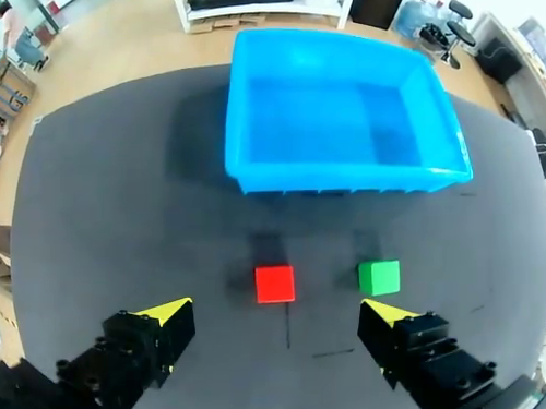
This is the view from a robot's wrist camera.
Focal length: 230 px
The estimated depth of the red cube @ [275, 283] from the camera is 176 millimeters.
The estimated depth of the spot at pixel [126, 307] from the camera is 187 millimeters.
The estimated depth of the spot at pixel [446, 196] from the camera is 228 millimeters.
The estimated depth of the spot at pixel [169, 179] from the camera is 224 millimeters.
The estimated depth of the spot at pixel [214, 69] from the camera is 263 millimeters.
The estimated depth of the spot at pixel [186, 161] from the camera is 229 millimeters.
